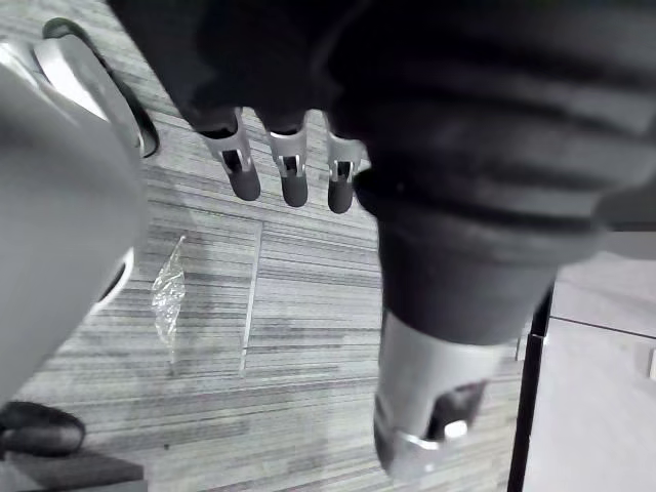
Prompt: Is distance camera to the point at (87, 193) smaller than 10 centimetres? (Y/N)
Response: N

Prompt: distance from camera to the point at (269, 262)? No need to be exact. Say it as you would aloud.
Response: fifty-eight centimetres

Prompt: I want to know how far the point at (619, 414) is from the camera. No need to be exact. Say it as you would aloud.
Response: eighty centimetres

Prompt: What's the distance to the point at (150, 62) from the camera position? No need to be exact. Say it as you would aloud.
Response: eight centimetres

